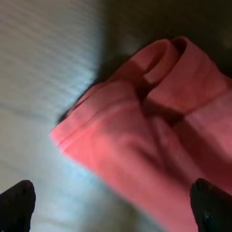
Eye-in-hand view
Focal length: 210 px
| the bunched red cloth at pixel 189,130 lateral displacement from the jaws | Right 4.9 cm. |
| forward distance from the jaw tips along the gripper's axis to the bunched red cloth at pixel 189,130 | 4.5 cm. |
